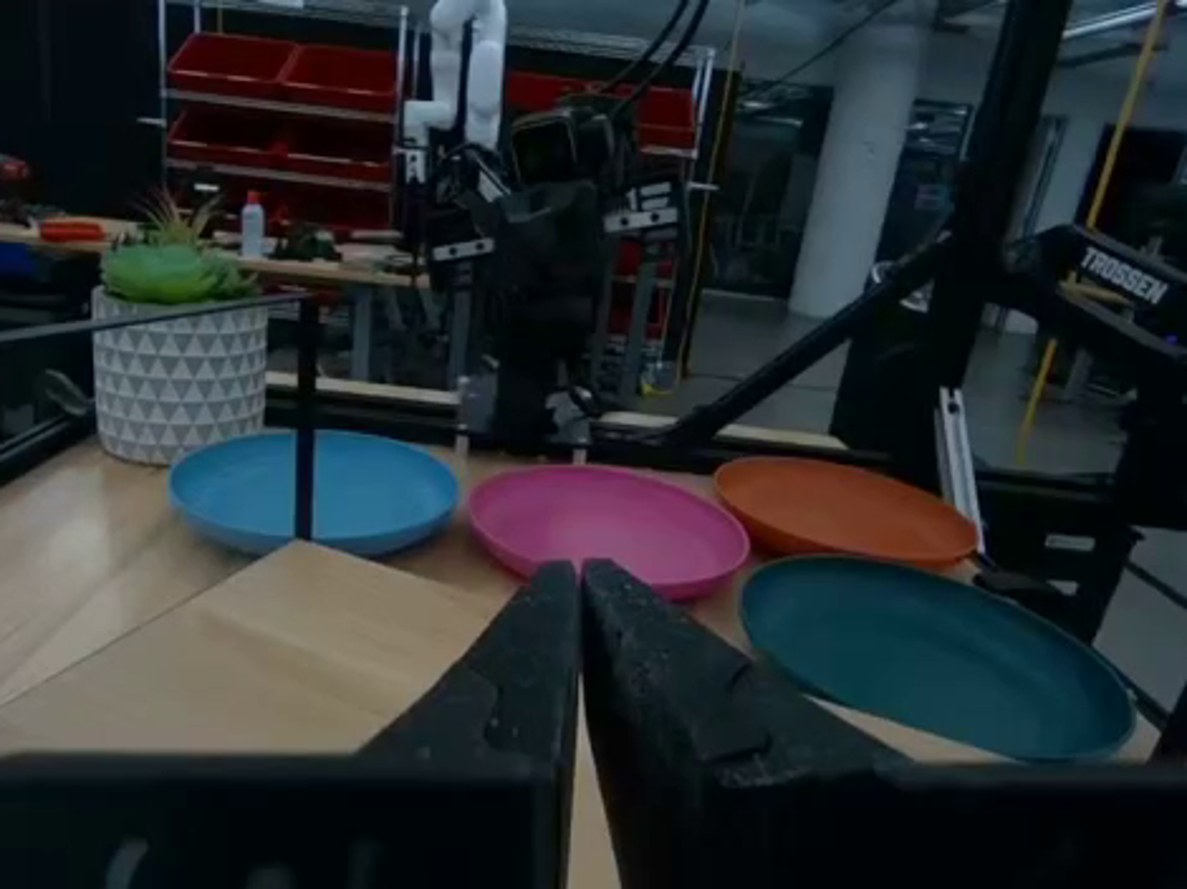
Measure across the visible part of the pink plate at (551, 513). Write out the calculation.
Real size ≈ 20.3 cm
Edge pixels: (471, 505), (748, 551)
Apparent size = √((748 - 471)² + (551 - 505)²) = 281 px
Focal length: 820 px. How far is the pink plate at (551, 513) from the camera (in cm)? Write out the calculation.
Depth = focal length · real size / apparent size = 820 · 20.3 / 281 = 59.2 cm
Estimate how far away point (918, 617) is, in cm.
53.9
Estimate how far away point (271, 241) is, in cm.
286.8
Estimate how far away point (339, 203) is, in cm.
335.7
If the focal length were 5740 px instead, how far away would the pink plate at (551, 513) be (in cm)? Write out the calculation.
Depth = focal length · real size / apparent size = 5740 · 20.3 / 281 = 414.7 cm
